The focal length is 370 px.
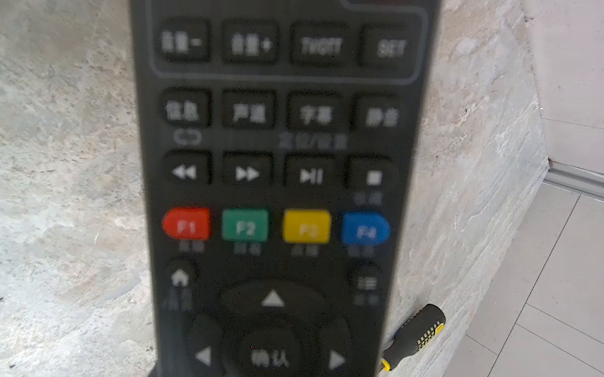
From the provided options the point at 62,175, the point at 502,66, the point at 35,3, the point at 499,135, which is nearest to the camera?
the point at 35,3

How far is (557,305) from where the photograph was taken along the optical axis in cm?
68.3

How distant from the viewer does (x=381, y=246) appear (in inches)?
2.60

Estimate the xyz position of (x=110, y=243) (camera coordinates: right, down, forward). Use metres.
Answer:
(-0.088, 0.024, 0.158)

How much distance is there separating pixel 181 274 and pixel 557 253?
0.793 meters

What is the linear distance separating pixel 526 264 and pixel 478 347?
0.163 metres

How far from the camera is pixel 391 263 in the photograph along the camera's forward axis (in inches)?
2.66

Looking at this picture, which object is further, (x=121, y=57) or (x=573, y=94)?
(x=573, y=94)

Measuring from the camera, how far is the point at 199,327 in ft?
0.213

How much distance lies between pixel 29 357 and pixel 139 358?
2.21 inches

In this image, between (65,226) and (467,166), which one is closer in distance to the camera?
(65,226)

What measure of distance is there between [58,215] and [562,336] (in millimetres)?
768

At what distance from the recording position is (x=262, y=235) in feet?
0.203

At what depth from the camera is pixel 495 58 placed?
385 millimetres

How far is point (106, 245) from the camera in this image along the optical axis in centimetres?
15.7

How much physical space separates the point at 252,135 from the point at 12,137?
0.114 meters

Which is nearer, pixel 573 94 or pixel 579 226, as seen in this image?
pixel 573 94

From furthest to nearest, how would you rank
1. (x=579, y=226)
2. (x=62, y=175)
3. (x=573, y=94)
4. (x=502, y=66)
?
1. (x=579, y=226)
2. (x=573, y=94)
3. (x=502, y=66)
4. (x=62, y=175)

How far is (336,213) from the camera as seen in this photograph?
62mm

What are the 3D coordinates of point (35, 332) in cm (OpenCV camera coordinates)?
(-11.5, 5.8, 14.7)

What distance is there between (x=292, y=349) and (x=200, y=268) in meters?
0.022

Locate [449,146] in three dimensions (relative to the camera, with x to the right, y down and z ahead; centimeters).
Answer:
(14.0, -3.9, 37.7)

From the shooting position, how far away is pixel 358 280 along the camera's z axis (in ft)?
0.219
